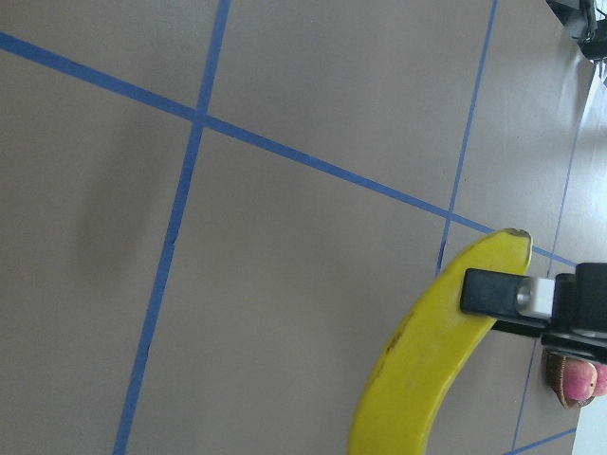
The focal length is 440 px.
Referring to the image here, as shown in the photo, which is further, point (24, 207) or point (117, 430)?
point (117, 430)

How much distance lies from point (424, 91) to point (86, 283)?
435 millimetres

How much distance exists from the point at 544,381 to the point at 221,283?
0.84 metres

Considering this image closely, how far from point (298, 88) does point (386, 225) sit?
7.86 inches

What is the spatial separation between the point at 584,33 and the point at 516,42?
0.33m

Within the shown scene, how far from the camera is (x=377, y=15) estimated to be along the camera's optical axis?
474 mm

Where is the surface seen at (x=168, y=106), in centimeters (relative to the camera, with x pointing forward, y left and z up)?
(33.9, 10.4, 9.5)

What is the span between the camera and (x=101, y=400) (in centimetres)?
33.4

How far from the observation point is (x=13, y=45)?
0.27m

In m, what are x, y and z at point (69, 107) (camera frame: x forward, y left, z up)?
(0.296, 0.157, 0.082)

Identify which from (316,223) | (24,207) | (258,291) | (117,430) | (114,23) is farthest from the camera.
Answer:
(316,223)

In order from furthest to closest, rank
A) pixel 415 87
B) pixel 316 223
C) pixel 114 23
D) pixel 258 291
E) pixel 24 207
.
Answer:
pixel 415 87 → pixel 316 223 → pixel 258 291 → pixel 114 23 → pixel 24 207

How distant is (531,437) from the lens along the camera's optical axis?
0.92 m

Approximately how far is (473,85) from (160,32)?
449 millimetres

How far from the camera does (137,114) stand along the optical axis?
1.066 feet

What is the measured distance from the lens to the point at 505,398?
81.1cm

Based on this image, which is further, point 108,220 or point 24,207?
point 108,220

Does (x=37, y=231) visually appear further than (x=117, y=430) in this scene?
No

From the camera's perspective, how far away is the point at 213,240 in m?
0.38

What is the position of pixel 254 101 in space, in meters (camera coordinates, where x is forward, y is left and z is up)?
(0.389, 0.043, 0.113)

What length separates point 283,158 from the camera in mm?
417

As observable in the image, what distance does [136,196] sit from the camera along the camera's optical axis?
0.33 meters

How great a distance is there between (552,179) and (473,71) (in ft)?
1.12
